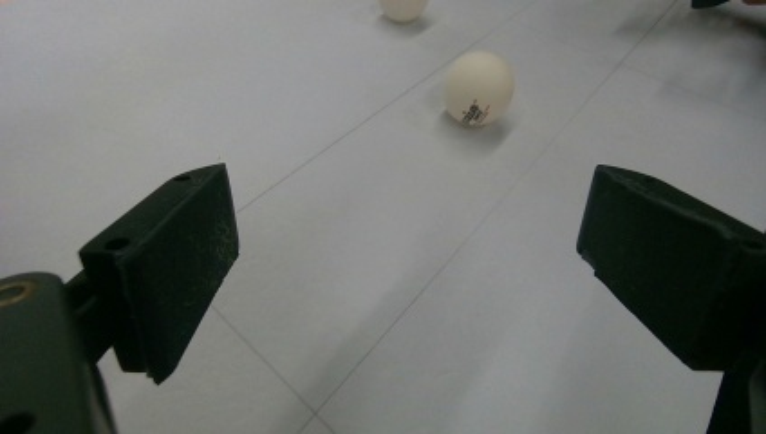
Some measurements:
How wide does the white ball seen at (x=479, y=84) measure? Write numbers in words.
Four centimetres.
